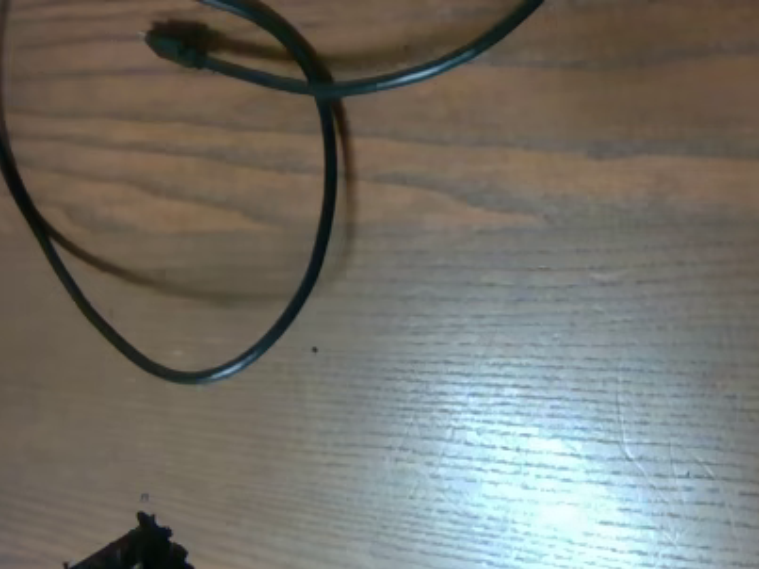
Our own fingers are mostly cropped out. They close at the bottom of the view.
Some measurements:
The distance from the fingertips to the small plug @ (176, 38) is 8.6 in.
